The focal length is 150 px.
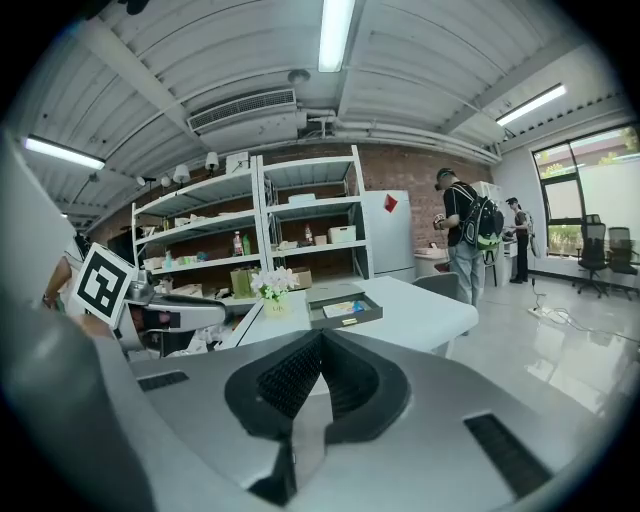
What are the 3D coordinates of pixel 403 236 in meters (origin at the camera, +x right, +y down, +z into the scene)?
(0.856, -0.197, 1.452)

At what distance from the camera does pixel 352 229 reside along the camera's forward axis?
4.523ft

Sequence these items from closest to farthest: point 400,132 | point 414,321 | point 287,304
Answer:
point 414,321 < point 287,304 < point 400,132

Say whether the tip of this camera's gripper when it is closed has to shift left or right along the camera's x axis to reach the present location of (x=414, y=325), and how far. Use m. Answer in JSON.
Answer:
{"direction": "right", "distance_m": 0.277}

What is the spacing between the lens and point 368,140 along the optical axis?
184.3cm

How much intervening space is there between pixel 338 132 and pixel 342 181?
2.207ft

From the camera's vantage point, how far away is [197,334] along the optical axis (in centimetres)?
129.0

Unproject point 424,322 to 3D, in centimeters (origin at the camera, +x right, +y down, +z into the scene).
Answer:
(30.5, 19.8, 37.4)

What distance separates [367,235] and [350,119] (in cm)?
182.7

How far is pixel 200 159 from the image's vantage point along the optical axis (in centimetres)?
164.6

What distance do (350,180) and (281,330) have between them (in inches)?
81.85

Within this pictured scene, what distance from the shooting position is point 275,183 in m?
1.712

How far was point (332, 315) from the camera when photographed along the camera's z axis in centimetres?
47.6

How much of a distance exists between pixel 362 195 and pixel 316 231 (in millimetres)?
816

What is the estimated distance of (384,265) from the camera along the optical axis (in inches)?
57.90

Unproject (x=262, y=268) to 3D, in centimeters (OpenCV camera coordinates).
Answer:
(-54.2, 12.1, 134.2)

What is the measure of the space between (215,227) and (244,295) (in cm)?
93.9

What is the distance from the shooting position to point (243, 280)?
4.479ft

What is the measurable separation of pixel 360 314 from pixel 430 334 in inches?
8.27

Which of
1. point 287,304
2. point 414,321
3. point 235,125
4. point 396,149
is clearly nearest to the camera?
point 414,321

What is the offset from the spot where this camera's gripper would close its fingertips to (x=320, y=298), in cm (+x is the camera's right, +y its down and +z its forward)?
(0.4, 11.7, 47.8)

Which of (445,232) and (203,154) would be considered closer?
(203,154)

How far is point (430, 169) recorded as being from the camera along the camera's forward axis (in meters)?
2.017

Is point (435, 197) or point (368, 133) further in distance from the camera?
point (435, 197)

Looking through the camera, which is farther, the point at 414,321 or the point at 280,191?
the point at 280,191

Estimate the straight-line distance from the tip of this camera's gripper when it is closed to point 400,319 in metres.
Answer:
0.435

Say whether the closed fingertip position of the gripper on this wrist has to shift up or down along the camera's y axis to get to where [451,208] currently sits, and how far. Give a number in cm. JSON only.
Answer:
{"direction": "up", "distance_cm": 47.1}
